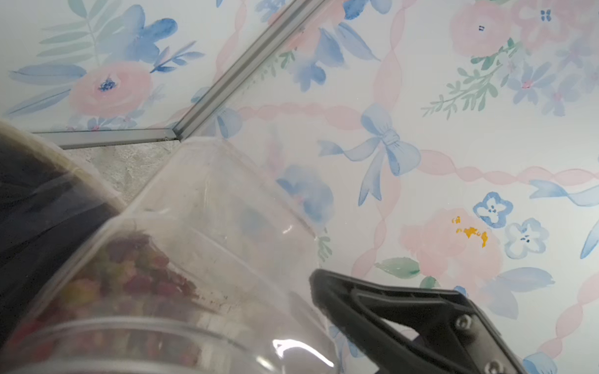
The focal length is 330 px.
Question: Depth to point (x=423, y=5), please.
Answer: 0.609 metres.

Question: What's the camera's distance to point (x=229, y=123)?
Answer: 0.757 metres.

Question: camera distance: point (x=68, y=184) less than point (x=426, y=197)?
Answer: Yes.

